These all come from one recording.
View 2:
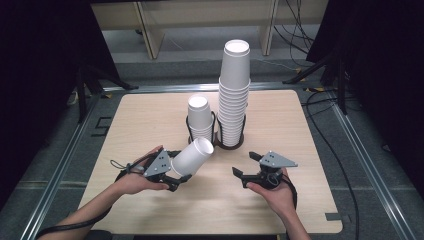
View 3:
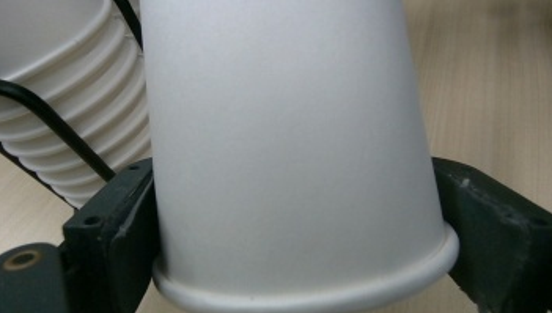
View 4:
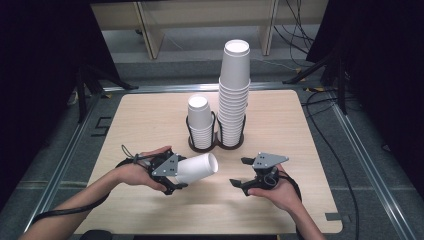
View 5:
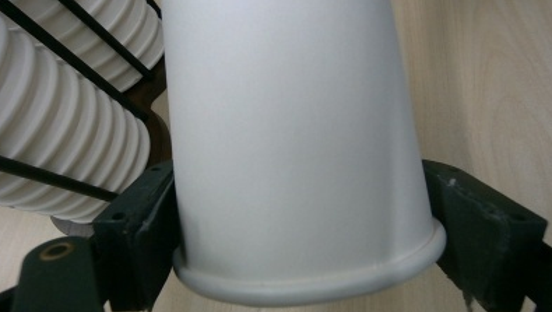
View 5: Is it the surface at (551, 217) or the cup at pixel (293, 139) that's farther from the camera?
the surface at (551, 217)

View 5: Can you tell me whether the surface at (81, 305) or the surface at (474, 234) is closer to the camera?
the surface at (81, 305)

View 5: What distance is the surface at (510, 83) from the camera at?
approximately 166 millimetres

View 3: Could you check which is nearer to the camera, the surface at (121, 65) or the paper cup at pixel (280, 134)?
the paper cup at pixel (280, 134)

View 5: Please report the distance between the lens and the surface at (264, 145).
approximately 64 millimetres

